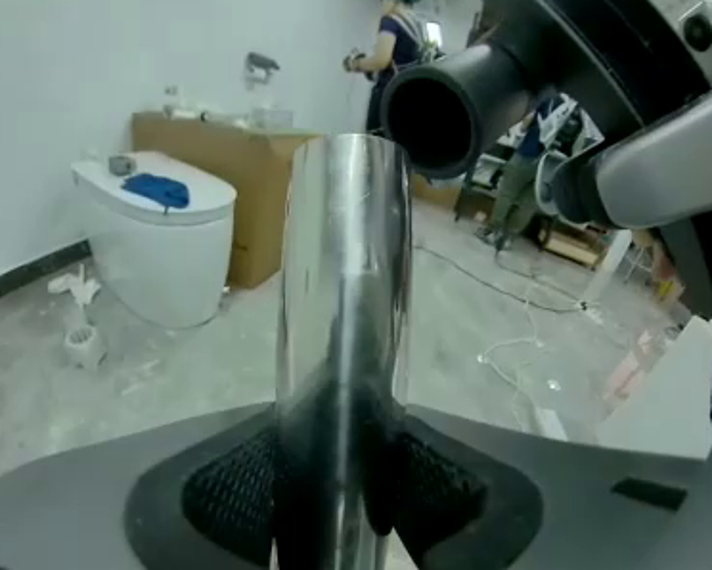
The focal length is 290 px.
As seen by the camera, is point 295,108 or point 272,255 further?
point 295,108

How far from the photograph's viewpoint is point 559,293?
1912 millimetres

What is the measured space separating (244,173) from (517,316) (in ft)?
5.04

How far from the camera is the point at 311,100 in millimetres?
2354

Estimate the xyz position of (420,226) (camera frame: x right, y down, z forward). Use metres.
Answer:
(0.548, -0.490, 2.398)

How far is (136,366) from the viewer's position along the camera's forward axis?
734 mm

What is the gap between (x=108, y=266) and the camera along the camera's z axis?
0.85m

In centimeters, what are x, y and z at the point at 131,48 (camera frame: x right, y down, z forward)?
(-95.8, -101.9, 79.0)

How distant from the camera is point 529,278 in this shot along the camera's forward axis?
6.602 ft

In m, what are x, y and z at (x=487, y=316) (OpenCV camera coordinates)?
(0.676, 0.168, 1.442)

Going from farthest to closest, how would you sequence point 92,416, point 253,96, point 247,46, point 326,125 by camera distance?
point 326,125, point 253,96, point 247,46, point 92,416

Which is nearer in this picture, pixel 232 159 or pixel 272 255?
pixel 232 159

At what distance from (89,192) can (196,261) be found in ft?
1.49

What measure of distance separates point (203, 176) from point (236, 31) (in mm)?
1205

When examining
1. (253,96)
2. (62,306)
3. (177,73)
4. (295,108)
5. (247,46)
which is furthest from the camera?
(295,108)

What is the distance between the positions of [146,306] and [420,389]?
38.61 inches

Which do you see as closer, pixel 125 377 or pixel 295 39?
pixel 125 377

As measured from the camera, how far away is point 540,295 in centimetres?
180.4

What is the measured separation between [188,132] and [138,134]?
0.35 meters

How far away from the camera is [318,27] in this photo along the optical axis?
1.93 m

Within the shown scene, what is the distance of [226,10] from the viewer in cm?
110.6

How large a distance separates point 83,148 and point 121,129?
8.04 inches

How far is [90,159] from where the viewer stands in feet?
2.49
